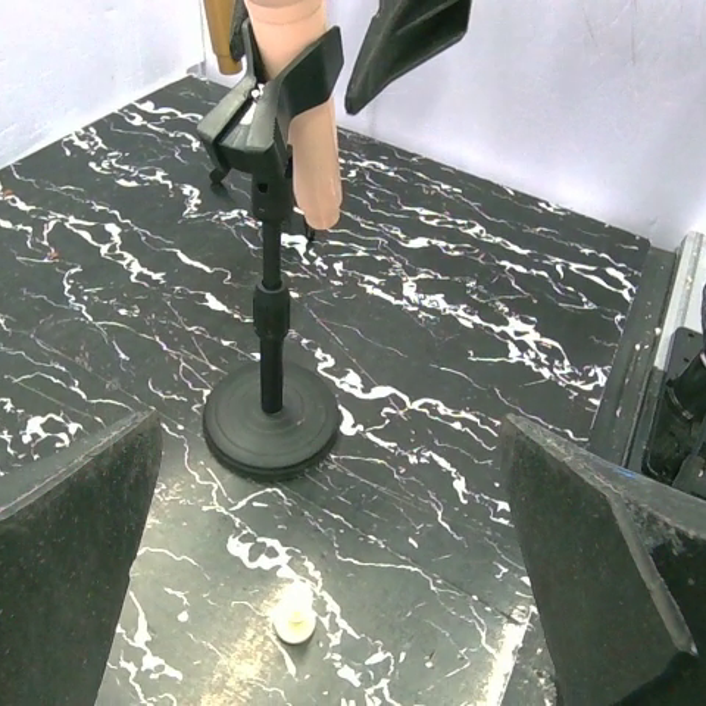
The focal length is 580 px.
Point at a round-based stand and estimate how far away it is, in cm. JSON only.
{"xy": [264, 447], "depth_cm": 43.5}
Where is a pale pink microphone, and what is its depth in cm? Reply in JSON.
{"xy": [286, 25], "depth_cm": 25.6}
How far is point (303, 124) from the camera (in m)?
0.305
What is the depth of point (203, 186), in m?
0.684
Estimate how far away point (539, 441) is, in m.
0.124
